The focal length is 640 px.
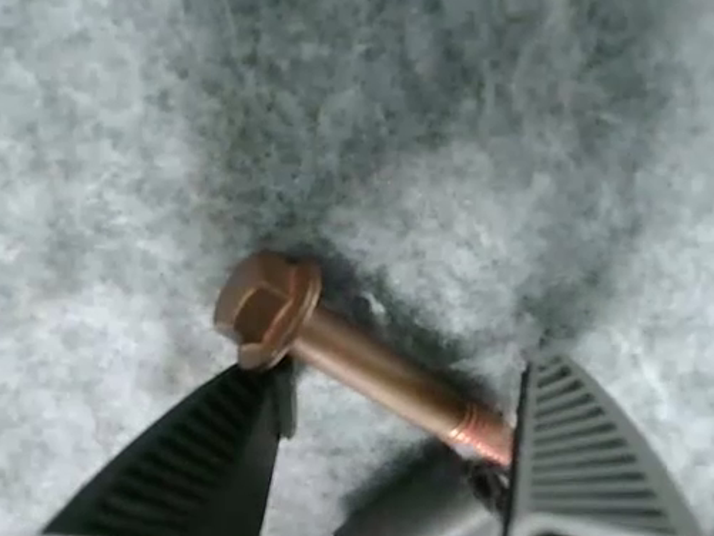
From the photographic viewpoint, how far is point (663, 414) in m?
0.12

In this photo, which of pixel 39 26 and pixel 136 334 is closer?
pixel 39 26

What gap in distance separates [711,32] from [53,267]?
10.4cm

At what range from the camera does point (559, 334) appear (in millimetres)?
111

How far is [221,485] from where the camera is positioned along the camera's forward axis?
0.298ft

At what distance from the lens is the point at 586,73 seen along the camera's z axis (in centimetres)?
9.3

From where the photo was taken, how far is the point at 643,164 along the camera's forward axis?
0.325 ft

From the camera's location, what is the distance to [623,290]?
10.8cm

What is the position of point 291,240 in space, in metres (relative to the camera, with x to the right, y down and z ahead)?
(-0.010, -0.004, 0.102)

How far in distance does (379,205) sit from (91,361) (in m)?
0.06

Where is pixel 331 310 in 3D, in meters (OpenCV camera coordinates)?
(-0.004, 0.007, 0.107)

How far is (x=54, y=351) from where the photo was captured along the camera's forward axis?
0.357 ft

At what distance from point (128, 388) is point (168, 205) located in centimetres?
3.6

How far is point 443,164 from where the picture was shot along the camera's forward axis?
0.10 meters

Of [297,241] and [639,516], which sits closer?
[639,516]

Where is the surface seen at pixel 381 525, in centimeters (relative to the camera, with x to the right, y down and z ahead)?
(0.5, 4.9, 12.4)

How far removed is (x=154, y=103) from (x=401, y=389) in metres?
0.06

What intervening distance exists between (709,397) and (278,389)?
0.250 ft

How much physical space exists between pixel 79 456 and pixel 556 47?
107mm

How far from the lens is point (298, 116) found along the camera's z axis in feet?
0.31
